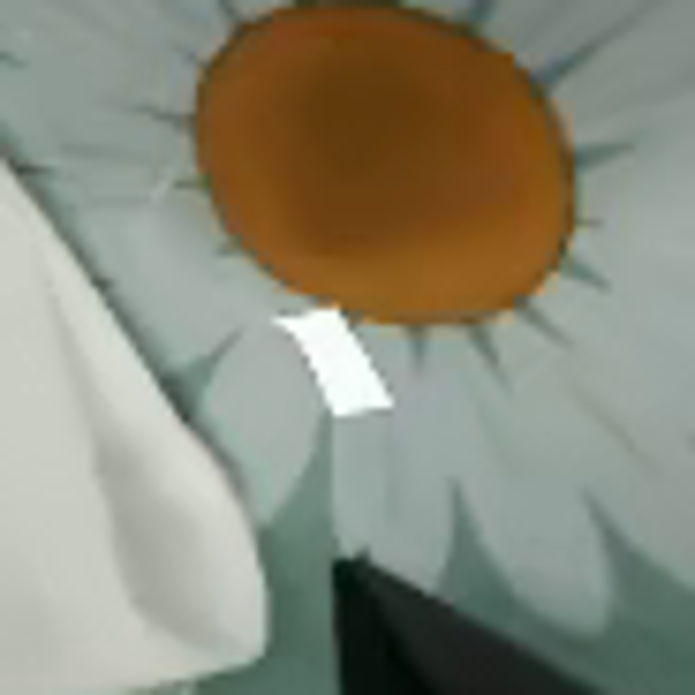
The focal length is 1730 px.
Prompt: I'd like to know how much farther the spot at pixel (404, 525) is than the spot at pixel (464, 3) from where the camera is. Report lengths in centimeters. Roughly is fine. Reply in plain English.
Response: Roughly 5 centimeters.

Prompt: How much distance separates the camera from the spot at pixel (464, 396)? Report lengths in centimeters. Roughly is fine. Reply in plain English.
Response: It's about 18 centimeters away.

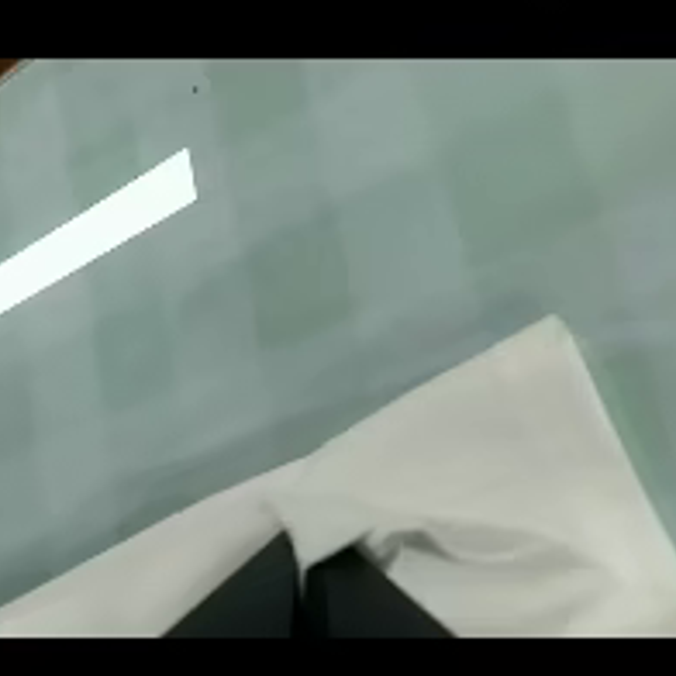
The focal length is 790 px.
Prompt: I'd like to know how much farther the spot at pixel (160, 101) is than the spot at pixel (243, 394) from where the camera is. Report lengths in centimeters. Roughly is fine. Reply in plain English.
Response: Roughly 5 centimeters.

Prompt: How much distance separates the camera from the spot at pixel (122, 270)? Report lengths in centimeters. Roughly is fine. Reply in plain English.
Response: It's about 31 centimeters away.

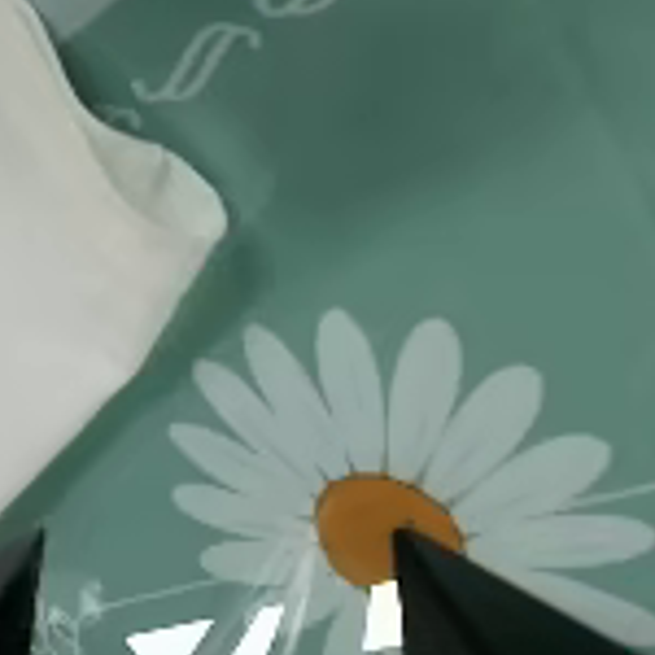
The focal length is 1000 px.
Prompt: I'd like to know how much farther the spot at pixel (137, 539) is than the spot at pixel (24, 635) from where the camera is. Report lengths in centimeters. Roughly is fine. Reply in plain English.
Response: Roughly 10 centimeters.

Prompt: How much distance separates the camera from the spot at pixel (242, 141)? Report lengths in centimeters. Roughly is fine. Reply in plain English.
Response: It's about 21 centimeters away.

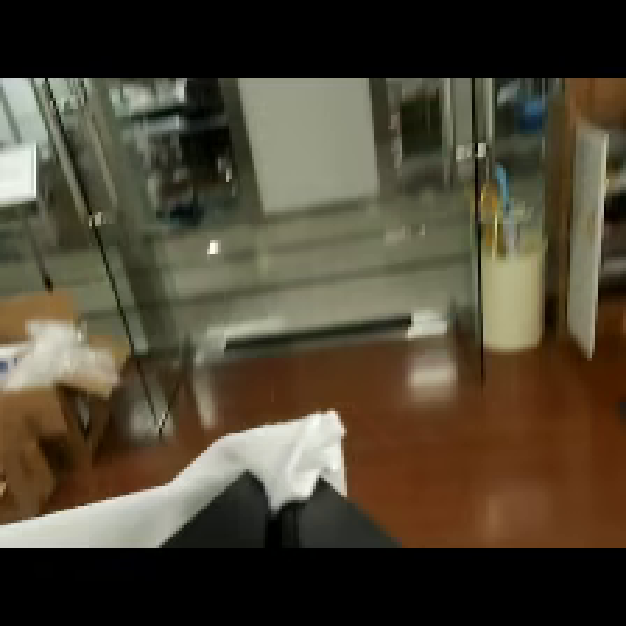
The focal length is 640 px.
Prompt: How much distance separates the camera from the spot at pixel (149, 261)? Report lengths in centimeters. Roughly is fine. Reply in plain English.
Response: It's about 286 centimeters away.

